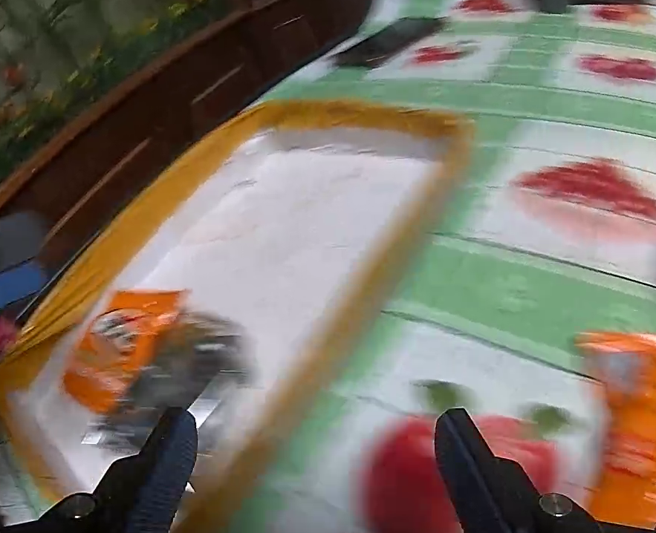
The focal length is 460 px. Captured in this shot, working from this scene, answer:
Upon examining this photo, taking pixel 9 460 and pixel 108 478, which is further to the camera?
pixel 9 460

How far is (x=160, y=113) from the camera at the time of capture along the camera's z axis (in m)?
1.106

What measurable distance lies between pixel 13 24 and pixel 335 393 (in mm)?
1155

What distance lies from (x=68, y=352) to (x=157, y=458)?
22.1 cm

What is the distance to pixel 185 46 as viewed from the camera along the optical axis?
1.132 m

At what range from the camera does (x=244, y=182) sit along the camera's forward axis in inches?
13.86

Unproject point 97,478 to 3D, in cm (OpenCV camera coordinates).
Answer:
(-11.7, 10.7, 19.4)

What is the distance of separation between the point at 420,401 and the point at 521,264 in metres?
0.088

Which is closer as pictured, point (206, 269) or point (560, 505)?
point (560, 505)

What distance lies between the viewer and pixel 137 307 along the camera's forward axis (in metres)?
0.253

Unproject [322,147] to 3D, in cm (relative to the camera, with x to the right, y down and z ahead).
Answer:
(-0.4, -9.1, 34.2)

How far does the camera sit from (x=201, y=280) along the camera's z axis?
0.284 metres

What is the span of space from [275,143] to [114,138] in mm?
834

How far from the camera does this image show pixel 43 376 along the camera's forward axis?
0.827 feet

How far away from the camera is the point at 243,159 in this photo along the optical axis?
35.3cm

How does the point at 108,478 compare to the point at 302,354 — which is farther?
the point at 302,354

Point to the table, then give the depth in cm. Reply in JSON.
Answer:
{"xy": [561, 134], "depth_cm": 27.9}

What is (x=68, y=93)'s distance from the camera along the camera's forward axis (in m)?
0.927
